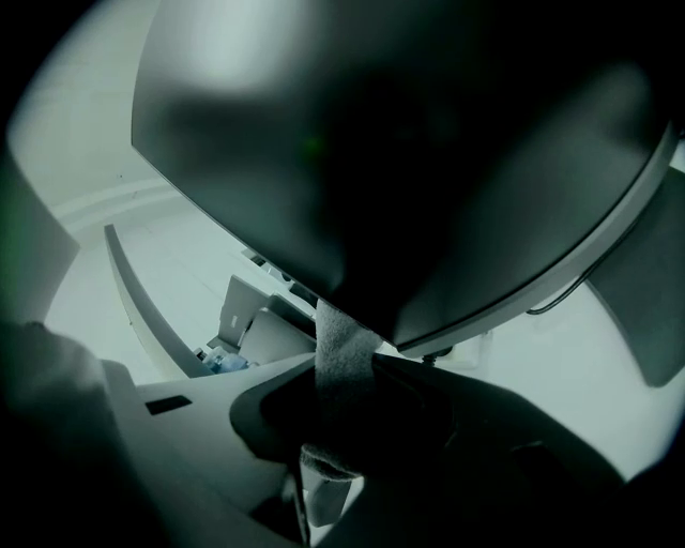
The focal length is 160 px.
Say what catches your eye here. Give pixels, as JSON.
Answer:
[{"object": "grey cloth", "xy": [345, 333]}, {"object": "dark computer monitor", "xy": [407, 151]}]

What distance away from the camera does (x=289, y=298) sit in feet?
5.730

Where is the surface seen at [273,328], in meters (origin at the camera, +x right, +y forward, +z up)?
(-0.165, 0.354, -0.132)

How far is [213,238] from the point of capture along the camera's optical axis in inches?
63.87

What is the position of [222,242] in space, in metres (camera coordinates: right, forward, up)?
(-1.457, 1.667, 0.358)

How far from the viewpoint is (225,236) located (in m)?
1.766

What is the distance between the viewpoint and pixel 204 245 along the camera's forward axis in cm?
147.4

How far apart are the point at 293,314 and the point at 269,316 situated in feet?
0.192

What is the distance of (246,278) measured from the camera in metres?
1.579

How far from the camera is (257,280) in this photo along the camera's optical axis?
1.655 m

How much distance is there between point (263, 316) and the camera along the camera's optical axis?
13.62 inches

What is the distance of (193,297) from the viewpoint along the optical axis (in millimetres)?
1077
